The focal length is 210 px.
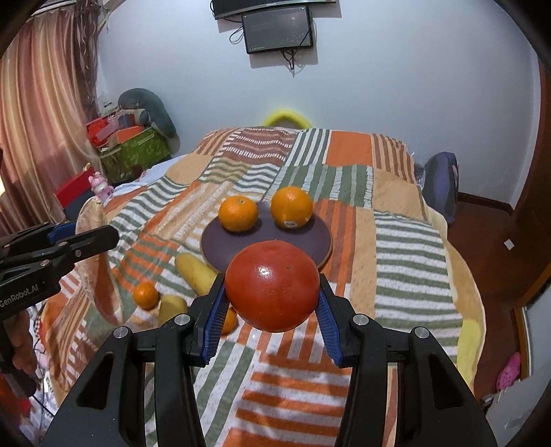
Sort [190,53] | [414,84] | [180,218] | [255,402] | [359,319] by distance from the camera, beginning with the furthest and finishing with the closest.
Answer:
1. [190,53]
2. [414,84]
3. [180,218]
4. [255,402]
5. [359,319]

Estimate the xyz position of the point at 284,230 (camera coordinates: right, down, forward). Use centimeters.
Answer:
(2.5, 0.3, 34.0)

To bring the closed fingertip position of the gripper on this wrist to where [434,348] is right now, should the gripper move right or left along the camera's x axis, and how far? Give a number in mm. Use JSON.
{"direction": "right", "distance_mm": 60}

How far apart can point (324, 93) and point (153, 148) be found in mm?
1292

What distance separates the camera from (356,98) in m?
1.02

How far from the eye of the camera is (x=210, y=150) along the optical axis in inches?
22.45

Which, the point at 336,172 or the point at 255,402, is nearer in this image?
the point at 255,402

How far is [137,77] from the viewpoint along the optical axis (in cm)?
117.9

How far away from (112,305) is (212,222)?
0.758 feet

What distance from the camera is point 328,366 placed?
0.597 feet

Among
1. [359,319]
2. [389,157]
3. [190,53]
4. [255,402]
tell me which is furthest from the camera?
[190,53]

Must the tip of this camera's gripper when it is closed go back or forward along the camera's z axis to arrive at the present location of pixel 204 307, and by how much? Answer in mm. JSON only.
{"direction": "back", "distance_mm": 45}

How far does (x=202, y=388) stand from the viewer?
168 millimetres

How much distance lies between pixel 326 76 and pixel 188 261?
1265 millimetres

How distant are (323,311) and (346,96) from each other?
1.33 meters

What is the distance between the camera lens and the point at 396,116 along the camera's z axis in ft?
3.30

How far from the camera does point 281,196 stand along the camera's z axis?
32.4 cm

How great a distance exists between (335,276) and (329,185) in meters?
0.22

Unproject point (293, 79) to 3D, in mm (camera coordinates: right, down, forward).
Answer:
(148, -898, 1055)

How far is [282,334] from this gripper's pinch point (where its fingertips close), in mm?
124

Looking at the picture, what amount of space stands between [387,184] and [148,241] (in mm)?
493

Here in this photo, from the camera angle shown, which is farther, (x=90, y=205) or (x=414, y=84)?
(x=414, y=84)

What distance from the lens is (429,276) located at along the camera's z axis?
23.4 centimetres

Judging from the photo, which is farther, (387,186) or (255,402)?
(387,186)

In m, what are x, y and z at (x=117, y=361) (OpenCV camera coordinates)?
(-0.051, 0.045, 0.047)

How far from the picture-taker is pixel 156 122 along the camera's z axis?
4.327 feet

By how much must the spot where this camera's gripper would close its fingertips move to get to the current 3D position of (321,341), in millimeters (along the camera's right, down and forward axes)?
(57, 89, 78)
